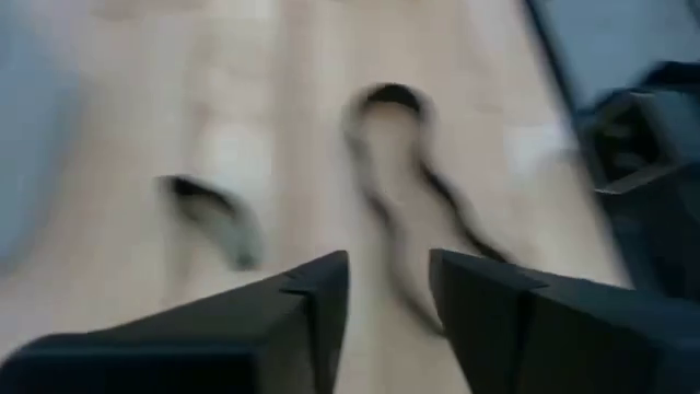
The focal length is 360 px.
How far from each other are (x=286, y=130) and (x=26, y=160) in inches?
5.08

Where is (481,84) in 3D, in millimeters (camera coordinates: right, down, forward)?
(85, -76, 232)

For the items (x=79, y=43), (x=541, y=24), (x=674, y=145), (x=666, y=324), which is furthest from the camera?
(x=541, y=24)

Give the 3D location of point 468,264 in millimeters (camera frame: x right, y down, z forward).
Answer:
(27, 15, 83)

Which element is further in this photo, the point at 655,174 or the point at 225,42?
the point at 225,42

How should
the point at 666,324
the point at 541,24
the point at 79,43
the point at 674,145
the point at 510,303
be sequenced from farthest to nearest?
the point at 541,24 → the point at 79,43 → the point at 674,145 → the point at 510,303 → the point at 666,324

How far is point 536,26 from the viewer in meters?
0.262

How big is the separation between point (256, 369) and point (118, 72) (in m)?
0.232

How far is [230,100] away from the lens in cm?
20.8

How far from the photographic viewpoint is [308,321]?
64 mm

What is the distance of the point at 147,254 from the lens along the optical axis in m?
0.169

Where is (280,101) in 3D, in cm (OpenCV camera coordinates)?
(-4.3, -5.9, 21.1)

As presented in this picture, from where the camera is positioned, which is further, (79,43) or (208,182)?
(79,43)

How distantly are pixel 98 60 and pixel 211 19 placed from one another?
0.072m

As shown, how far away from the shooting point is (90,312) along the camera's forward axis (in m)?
0.157

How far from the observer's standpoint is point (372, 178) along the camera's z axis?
197 mm

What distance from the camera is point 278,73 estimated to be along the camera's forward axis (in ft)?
0.719

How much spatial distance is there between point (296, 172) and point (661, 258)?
0.648 feet

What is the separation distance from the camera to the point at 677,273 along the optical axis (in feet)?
0.583

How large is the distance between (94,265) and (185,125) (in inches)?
3.33

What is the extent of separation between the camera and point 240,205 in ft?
0.601

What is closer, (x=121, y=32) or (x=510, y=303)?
(x=510, y=303)

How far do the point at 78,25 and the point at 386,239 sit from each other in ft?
0.756
